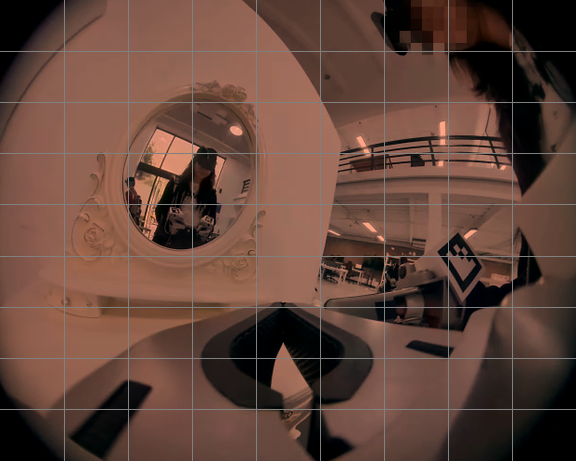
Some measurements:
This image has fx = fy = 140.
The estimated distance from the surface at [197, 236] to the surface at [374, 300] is 46.5 cm.
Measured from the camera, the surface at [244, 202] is 49.3 cm away.
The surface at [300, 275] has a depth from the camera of 70.2 cm.
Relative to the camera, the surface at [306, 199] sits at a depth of 69.2 cm.
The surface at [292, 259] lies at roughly 66.2 cm from the camera.
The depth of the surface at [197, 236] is 39.6 cm.
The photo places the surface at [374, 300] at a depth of 12.4 cm.
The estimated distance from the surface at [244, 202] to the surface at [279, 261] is 29.4 cm.
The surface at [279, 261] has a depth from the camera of 61.3 cm.
